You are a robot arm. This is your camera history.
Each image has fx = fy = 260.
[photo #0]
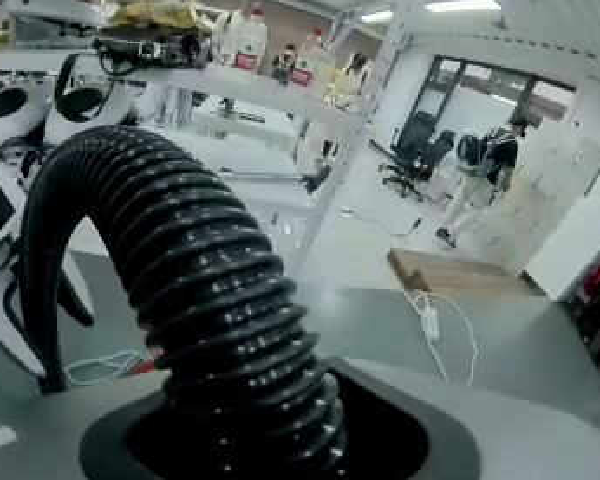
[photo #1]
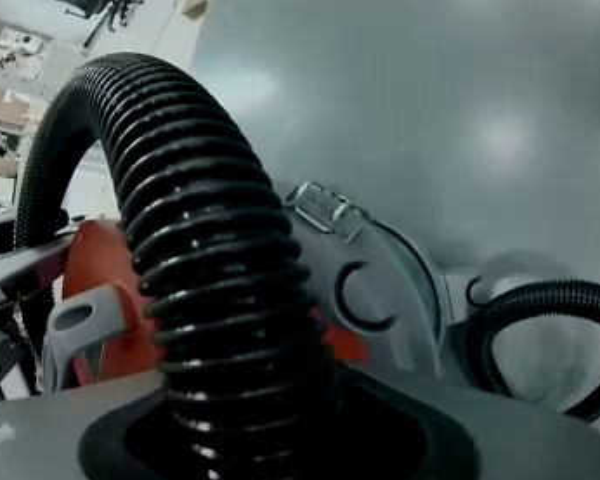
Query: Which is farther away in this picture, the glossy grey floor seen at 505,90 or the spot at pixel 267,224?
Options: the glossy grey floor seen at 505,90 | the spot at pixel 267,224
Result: the glossy grey floor seen at 505,90
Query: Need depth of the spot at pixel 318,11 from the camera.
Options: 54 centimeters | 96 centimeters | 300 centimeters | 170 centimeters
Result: 54 centimeters
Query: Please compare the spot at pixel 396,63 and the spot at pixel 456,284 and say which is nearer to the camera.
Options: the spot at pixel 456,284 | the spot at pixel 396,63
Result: the spot at pixel 456,284
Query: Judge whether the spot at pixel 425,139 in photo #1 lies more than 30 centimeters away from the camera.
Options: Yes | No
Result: Yes
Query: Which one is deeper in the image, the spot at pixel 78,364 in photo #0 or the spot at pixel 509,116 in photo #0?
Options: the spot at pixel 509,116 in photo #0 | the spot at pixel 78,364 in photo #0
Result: the spot at pixel 509,116 in photo #0
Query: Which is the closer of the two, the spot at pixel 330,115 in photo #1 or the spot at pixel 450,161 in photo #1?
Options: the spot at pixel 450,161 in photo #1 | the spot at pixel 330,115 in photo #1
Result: the spot at pixel 450,161 in photo #1
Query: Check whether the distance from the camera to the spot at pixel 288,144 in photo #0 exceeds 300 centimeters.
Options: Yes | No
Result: No
